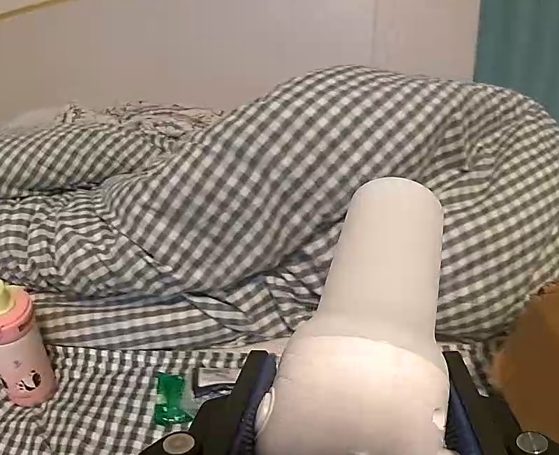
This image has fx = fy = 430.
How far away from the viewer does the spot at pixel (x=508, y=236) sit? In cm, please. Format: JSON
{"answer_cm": 47.0}
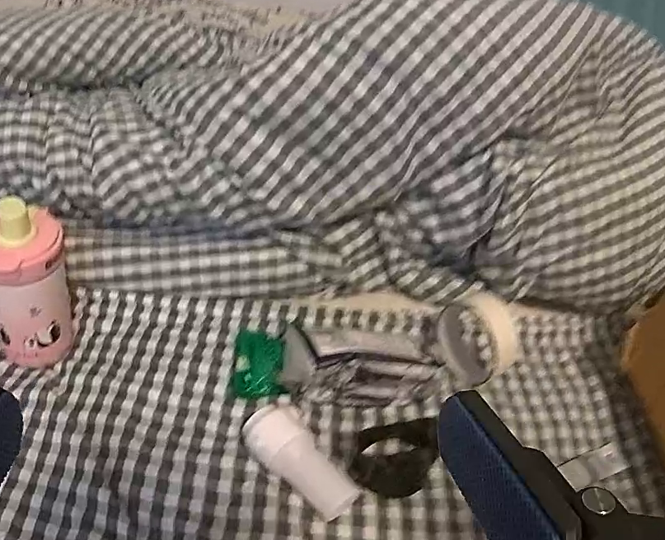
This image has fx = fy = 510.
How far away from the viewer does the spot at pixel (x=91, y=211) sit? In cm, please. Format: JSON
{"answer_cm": 45.4}
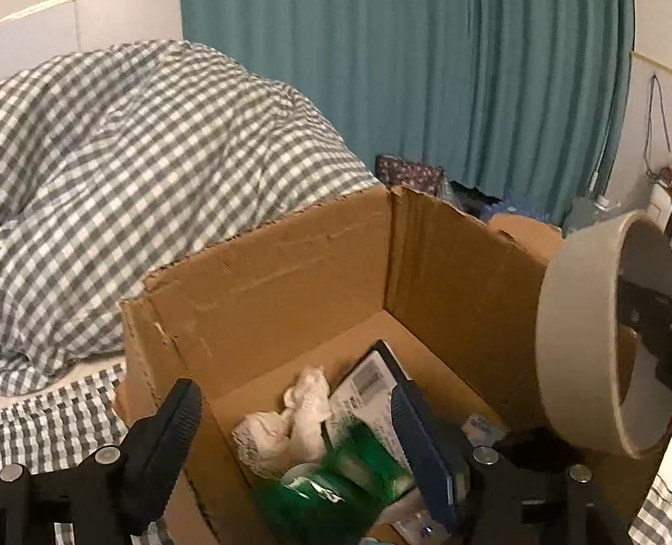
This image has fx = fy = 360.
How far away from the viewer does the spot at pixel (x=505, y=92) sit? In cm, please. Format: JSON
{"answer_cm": 166.9}
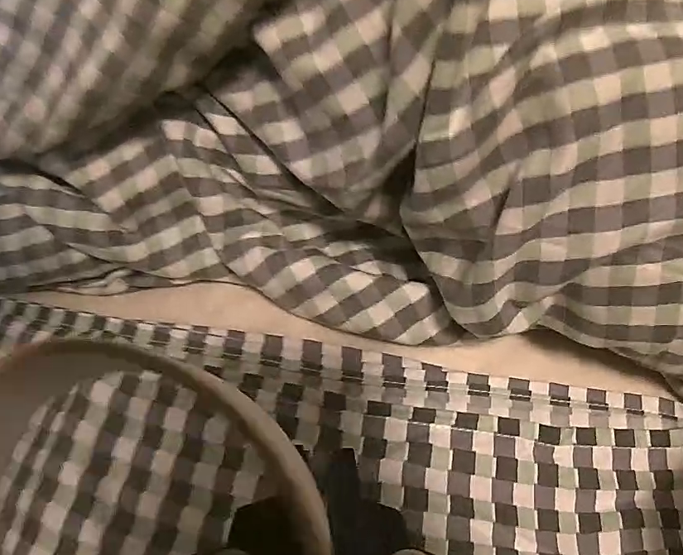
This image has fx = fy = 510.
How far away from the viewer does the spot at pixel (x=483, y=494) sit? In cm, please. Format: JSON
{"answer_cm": 18.3}
